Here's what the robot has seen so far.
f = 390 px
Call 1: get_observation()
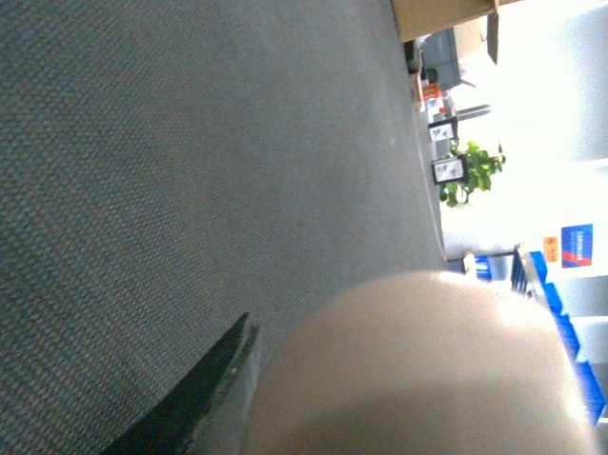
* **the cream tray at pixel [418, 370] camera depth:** 2.4 inches
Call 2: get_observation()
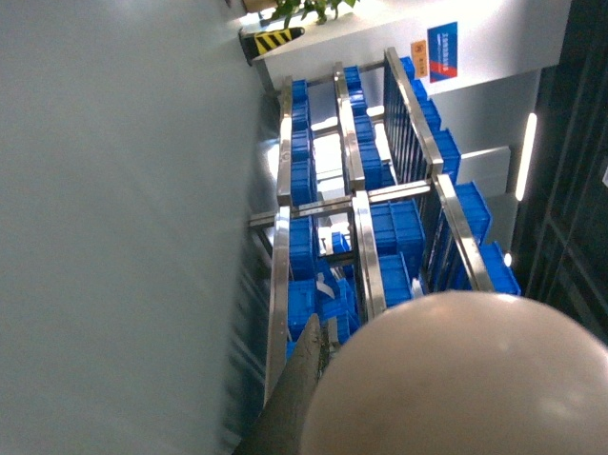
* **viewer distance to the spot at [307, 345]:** 4.2 inches
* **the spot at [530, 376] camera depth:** 2.8 inches
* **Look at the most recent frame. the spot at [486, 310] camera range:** 3.3 inches
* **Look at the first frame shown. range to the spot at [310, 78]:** 11.8 inches
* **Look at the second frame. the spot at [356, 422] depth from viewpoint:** 3.0 inches
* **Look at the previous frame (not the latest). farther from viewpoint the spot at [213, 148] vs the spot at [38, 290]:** the spot at [213, 148]
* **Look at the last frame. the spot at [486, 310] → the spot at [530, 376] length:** 0.7 inches
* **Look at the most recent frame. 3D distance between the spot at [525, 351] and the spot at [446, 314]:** 0.7 inches
